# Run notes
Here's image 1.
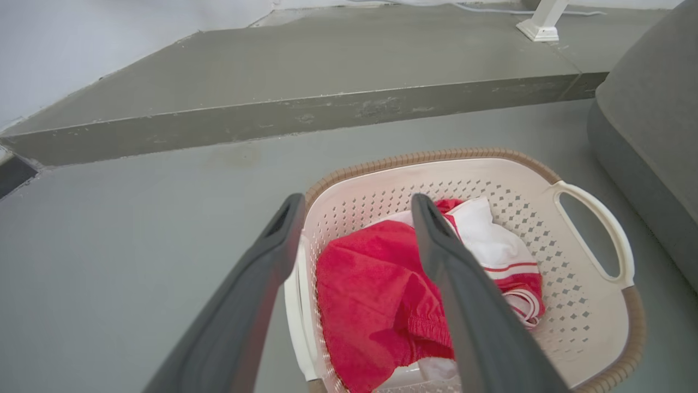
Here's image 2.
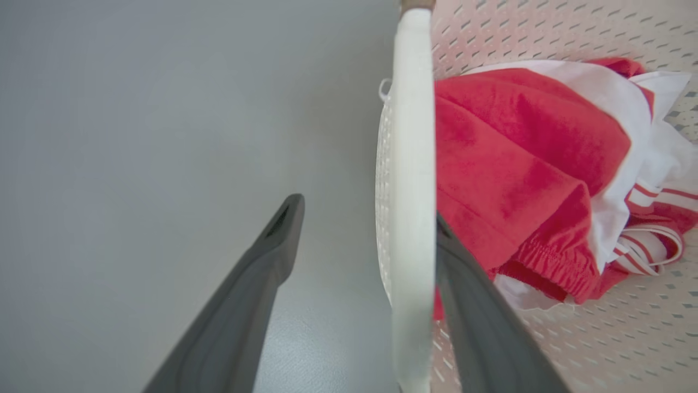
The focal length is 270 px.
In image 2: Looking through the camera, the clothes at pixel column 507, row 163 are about fourteen centimetres away.
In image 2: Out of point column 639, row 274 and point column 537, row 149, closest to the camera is point column 537, row 149.
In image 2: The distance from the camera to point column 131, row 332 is twenty-three centimetres.
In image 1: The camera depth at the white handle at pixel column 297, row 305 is nineteen centimetres.
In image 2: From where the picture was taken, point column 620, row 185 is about sixteen centimetres away.
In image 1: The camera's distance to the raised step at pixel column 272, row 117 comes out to forty-five centimetres.
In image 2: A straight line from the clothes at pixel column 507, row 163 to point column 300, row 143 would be fifteen centimetres long.
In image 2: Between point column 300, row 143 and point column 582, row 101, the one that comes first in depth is point column 582, row 101.
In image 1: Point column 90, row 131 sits thirty-nine centimetres from the camera.
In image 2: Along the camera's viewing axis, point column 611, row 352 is fifteen centimetres out.
